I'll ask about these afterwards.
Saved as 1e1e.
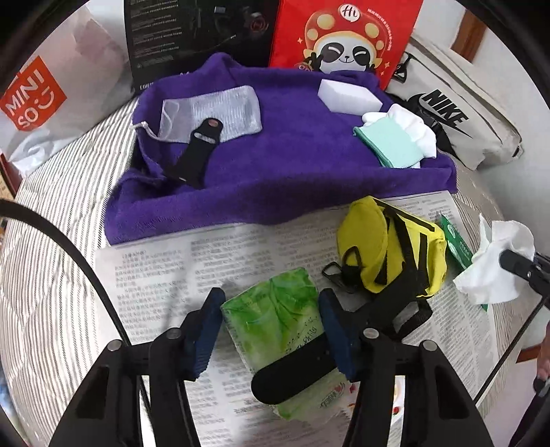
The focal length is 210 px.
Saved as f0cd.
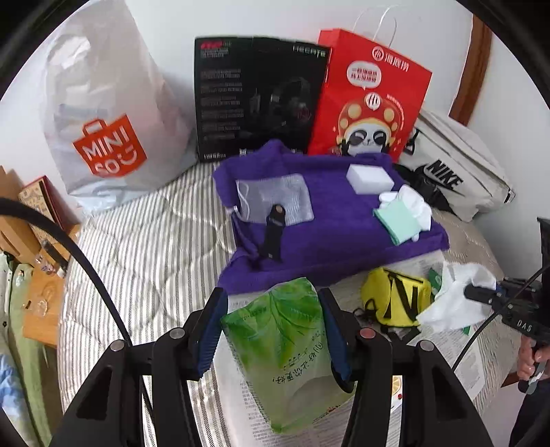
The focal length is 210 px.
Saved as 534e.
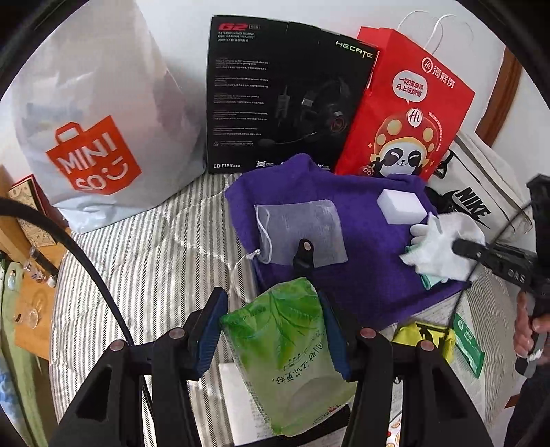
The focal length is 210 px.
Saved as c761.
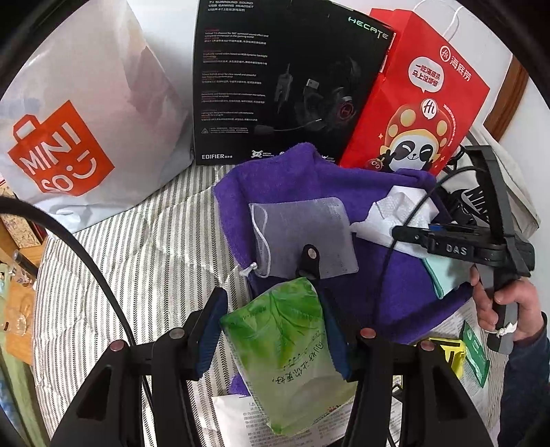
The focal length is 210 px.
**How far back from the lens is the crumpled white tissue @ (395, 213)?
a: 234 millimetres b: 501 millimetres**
a

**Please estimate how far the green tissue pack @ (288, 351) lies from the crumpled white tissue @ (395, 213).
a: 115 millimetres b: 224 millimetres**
b

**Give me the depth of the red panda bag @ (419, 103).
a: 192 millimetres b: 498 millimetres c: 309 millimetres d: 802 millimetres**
a

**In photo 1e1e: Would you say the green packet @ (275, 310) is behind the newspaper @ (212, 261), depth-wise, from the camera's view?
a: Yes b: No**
b

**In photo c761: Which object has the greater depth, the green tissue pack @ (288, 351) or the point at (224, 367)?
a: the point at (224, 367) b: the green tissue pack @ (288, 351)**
a

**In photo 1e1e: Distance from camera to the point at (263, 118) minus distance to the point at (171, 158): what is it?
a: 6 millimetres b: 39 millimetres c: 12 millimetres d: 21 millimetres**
b

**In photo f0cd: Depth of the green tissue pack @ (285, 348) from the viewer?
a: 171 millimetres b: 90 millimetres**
b

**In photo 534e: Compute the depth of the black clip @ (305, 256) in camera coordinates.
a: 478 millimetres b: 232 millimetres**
b

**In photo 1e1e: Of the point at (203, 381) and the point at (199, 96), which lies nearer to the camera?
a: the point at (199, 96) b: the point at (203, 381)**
b

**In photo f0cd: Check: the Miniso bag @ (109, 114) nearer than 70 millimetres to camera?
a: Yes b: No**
b

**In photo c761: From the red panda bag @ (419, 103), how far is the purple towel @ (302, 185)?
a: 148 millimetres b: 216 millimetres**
b

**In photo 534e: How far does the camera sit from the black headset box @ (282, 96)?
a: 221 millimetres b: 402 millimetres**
a

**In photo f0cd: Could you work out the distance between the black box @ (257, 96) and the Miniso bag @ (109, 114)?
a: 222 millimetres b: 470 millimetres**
a

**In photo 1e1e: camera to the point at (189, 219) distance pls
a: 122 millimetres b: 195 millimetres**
a

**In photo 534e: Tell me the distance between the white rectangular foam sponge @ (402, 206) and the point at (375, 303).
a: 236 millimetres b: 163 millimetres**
b

